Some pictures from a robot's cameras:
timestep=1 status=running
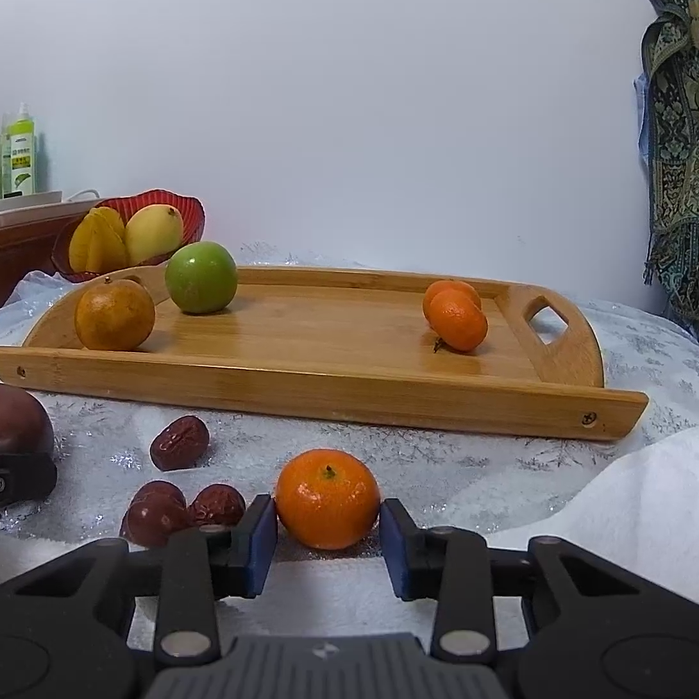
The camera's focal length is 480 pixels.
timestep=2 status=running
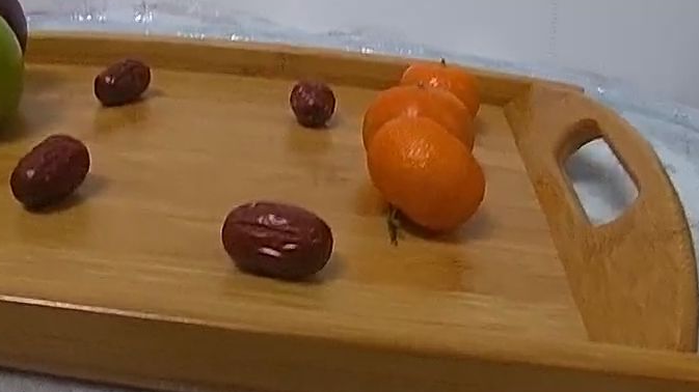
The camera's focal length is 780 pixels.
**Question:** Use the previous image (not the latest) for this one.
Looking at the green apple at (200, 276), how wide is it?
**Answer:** ~0.058 m

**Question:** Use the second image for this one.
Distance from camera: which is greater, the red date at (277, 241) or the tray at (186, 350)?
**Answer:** the red date

